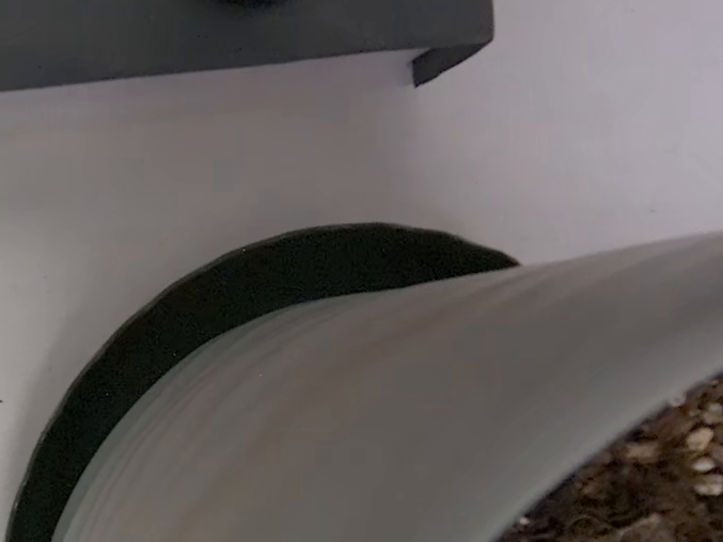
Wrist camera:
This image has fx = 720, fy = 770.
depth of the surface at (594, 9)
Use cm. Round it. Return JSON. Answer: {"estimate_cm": 30}
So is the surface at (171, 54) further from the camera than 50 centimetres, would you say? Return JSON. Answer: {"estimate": false}
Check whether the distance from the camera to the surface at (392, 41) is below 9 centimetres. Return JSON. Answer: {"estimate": false}
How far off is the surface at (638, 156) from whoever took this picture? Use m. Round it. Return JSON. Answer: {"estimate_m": 0.30}
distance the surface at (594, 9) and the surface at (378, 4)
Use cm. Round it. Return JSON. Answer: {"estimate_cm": 11}
